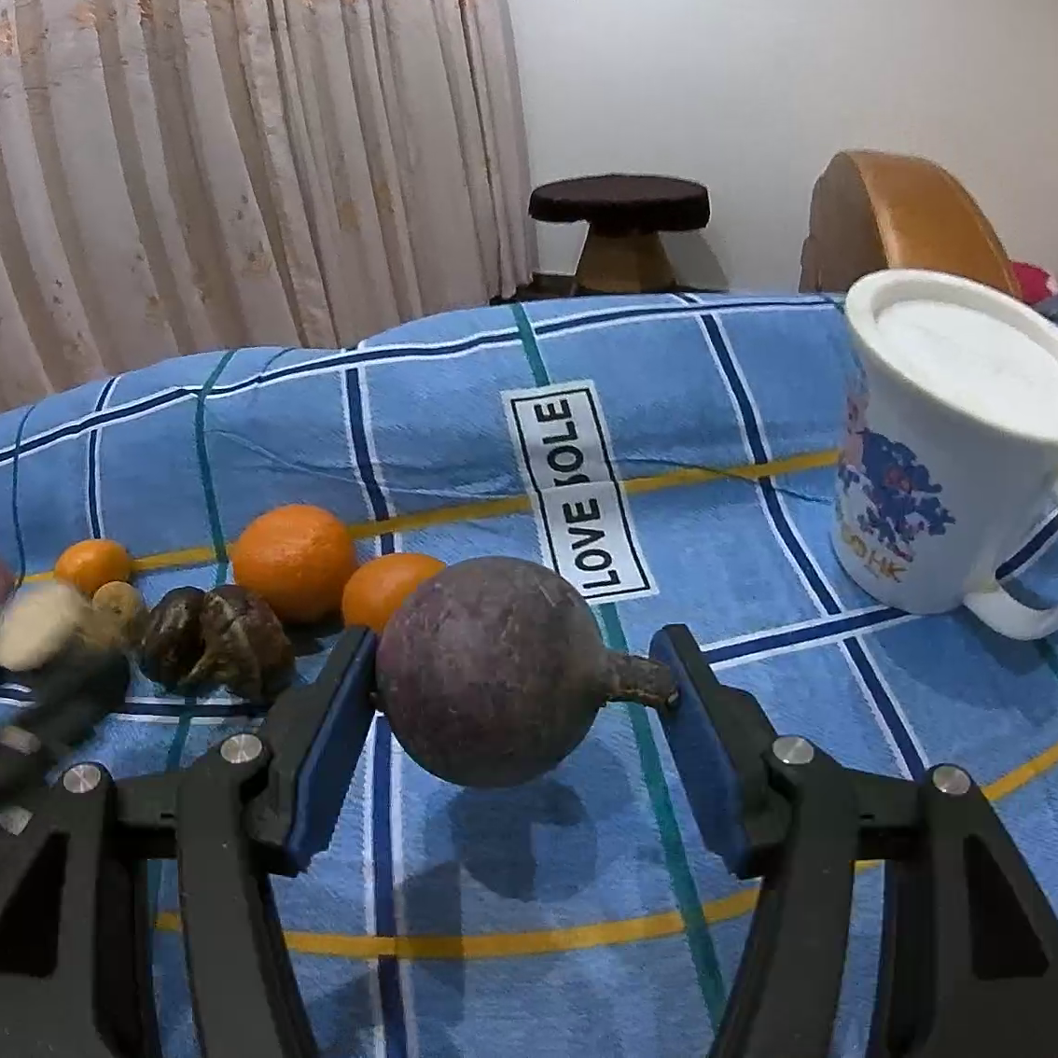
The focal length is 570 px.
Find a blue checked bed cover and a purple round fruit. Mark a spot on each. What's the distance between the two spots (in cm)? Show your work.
Blue checked bed cover: pixel (833, 686), depth ≈ 15.4 cm
Purple round fruit: pixel (493, 667), depth ≈ 9.3 cm
Gap in the image plane ≈ 11.1 cm
Depth gap = 15.4 - 9.3 = 6.1 cm
Straight-line distance = √(gap in the image plane² + depth gap²) = √(11.1² + 6.1²) = 12.7 cm
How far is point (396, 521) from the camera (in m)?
0.23
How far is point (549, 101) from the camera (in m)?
1.93
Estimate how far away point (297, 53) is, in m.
1.07
